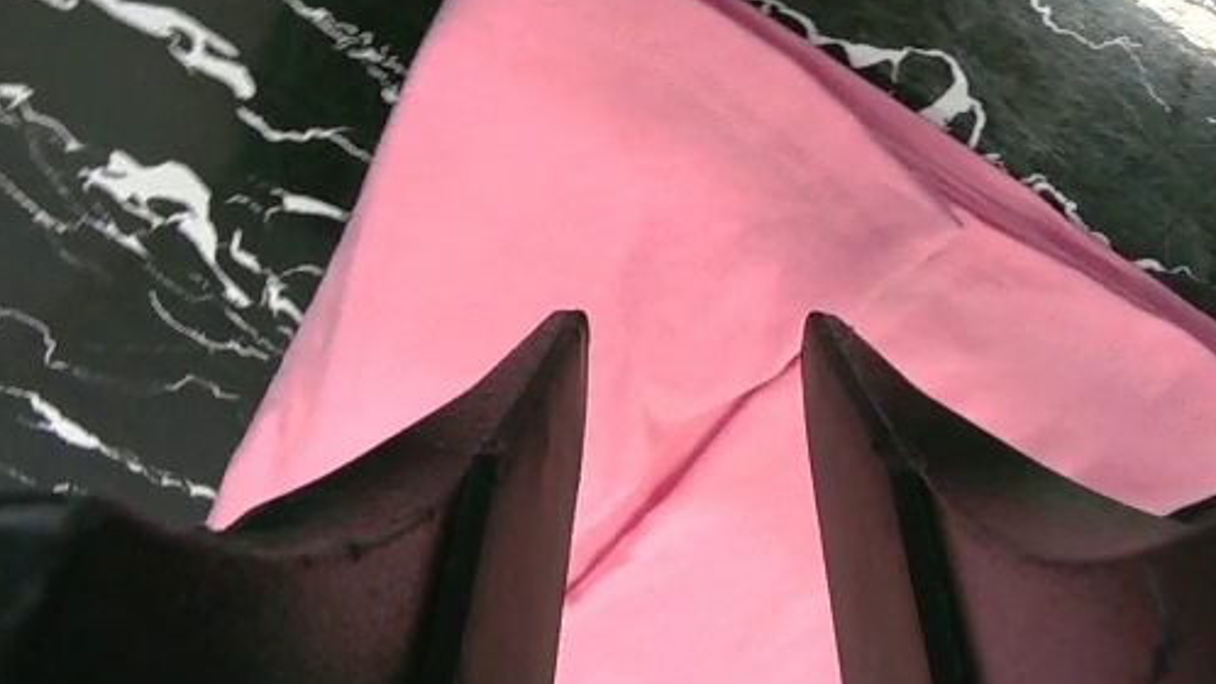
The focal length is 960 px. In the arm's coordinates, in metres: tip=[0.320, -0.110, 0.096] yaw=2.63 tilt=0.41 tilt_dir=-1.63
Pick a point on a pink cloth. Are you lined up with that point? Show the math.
Pink cloth: at (621, 147)
Going straight down, the gripper lands at: (761, 130)
Gap right in the picture ≈ -0.034 m
Gap up in the picture ≈ -0.007 m
Picture right, in the arm's axes = (cos(yaw), sin(yaw)) = (cos(2.63), sin(2.63)) = (-0.872, 0.490)
Picture up, in the arm's axes = (-sin(yaw), cos(yaw)) = (-0.490, -0.872)
Move = gap right × picture right + gap up × picture up = -0.034 × (-0.872, 0.490) + (-0.007) × (-0.490, -0.872) = (0.033, -0.011) m
Target = tip + move = (0.320, -0.110) + (0.033, -0.011) = (0.353, -0.121) m
Distance to move = √(0.033² + (-0.011)²) = 0.035 m
Lined up (within 0.02 m)? 0.035 ≥ 0.02, so no
